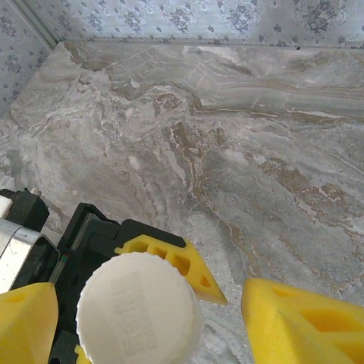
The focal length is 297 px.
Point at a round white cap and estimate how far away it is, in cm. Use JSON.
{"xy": [139, 306], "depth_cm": 8.6}
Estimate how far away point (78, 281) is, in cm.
16.3
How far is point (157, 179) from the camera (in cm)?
43.7
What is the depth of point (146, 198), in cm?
43.0
